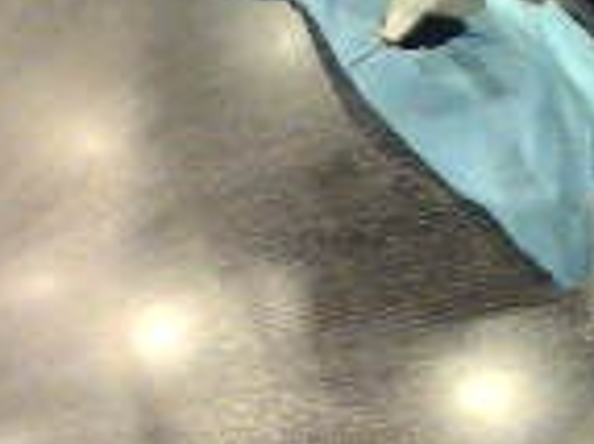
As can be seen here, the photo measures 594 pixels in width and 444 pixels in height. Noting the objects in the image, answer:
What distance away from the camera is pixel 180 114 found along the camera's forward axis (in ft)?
0.44

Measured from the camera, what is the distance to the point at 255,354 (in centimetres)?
12.2

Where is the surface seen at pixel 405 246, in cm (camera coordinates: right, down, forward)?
(4.0, 0.7, 12.2)

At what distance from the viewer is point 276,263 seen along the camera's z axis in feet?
0.41

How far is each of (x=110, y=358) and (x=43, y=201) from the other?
0.319 ft

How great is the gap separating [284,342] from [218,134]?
0.09 m

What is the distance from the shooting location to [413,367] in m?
0.12

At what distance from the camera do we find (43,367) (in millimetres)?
131

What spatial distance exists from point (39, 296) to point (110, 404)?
0.08 m

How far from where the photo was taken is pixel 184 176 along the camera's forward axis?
0.13 m

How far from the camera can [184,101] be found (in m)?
0.13

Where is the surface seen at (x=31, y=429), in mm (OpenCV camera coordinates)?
(-183, 137, 128)

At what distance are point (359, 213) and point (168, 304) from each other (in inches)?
3.43

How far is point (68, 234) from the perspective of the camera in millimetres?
135

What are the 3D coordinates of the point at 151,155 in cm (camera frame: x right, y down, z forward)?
(-6.0, -3.3, 13.3)

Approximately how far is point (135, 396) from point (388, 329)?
12.4cm

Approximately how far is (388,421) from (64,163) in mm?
196

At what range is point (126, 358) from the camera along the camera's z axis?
12.6cm
